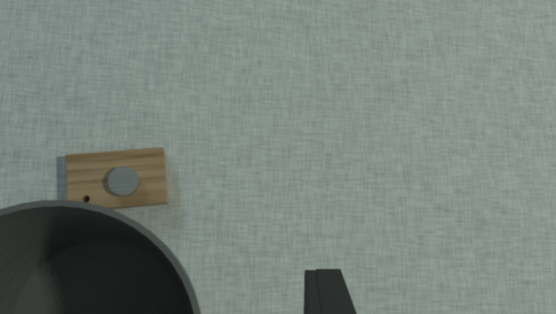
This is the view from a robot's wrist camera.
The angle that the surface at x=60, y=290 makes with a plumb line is 90 deg.
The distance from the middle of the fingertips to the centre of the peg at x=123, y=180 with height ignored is 75 millimeters.
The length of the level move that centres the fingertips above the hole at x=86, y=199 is 83 millimeters.
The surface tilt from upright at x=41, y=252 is 12 deg.
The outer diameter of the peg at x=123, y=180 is 21 millimeters.
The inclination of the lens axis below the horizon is 75 deg.
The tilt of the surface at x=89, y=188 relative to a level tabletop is 0 deg.
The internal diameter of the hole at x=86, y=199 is 5 millimeters.
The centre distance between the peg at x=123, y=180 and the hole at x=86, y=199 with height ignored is 29 millimeters.
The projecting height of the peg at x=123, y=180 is 7 millimeters.
